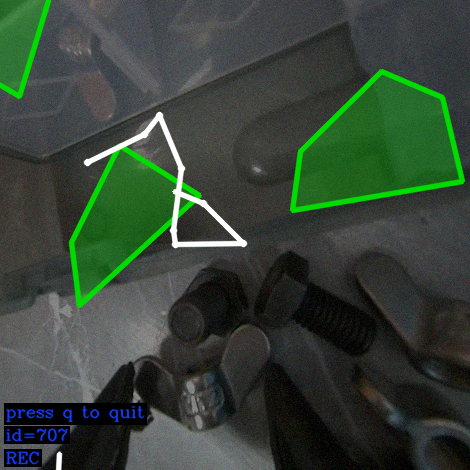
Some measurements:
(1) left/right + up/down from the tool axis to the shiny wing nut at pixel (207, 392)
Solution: 0.004 meters right, 0.001 meters down
